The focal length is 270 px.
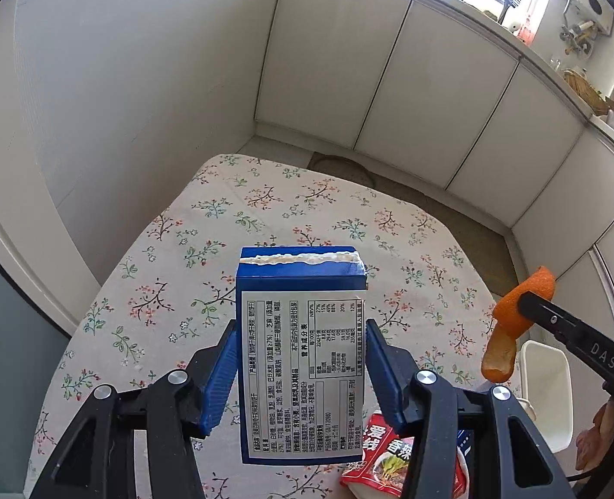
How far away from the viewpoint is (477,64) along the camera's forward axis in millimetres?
576

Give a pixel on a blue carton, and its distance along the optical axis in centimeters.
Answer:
[302,354], 10.5 centimeters

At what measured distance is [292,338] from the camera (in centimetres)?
10.7

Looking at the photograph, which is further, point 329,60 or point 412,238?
point 329,60

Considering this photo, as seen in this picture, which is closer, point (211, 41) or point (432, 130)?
point (211, 41)

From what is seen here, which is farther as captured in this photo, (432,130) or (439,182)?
(439,182)

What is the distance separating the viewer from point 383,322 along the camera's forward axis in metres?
0.316

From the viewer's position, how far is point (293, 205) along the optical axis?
392mm

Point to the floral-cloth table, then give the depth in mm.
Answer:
(260, 203), 386 mm

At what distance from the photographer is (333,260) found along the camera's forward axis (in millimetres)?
122

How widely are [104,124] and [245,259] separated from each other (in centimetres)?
39.2

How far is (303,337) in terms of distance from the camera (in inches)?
4.23

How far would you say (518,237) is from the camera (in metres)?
0.906

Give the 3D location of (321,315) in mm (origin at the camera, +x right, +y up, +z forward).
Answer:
(6, -28, 110)

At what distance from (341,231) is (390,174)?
0.753 m

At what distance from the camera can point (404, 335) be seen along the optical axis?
308mm

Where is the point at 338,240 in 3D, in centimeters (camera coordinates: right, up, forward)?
(4.3, 1.2, 36.7)

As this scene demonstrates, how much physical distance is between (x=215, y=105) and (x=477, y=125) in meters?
0.861

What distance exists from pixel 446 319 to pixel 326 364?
1.017 ft
